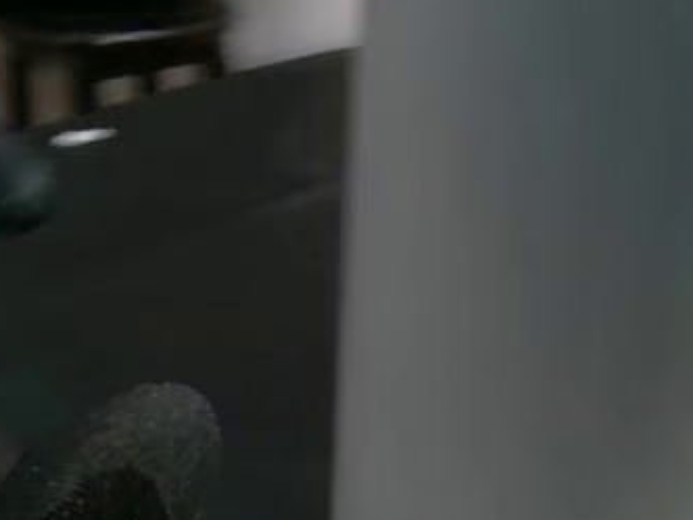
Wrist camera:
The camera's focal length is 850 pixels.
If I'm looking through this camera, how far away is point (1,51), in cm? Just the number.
84.4
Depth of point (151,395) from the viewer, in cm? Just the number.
9.0
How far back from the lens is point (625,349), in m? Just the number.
0.055
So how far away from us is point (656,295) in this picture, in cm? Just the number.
5.3
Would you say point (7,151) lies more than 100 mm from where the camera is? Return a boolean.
True
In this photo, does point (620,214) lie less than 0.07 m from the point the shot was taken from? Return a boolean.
True
